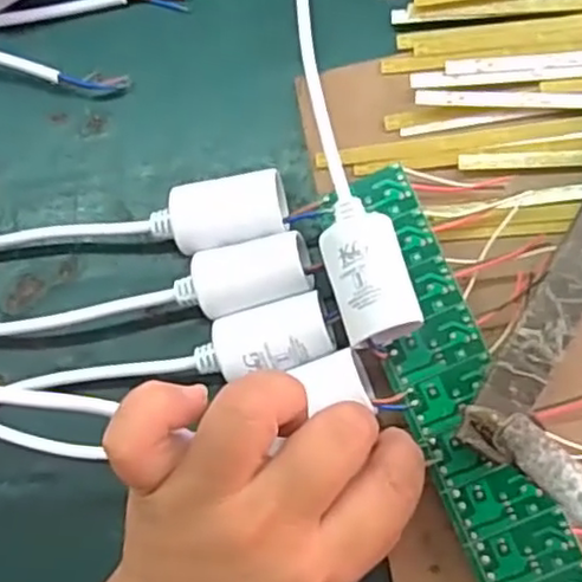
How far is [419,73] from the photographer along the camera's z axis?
1.022 feet

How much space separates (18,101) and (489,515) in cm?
26.6

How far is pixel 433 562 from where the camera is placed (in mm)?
282

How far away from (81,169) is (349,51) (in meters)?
0.13

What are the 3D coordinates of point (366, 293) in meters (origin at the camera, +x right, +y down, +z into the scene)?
(0.027, 0.001, 0.264)

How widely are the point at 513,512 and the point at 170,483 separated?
0.408 feet

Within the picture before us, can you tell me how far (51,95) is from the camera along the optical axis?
347 mm

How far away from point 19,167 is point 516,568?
10.36 inches

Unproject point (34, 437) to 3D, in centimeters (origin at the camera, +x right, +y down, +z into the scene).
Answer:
(-10.4, 6.1, 31.9)

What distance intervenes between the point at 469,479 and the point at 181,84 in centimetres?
20.5

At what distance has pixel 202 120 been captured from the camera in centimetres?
33.3

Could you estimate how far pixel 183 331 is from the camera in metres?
0.32

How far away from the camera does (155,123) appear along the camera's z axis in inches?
13.22

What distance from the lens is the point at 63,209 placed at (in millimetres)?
335

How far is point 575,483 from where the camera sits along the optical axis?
0.20 metres

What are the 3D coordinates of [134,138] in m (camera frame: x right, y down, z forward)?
(-0.066, -0.065, 0.337)

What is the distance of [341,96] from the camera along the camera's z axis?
322 mm
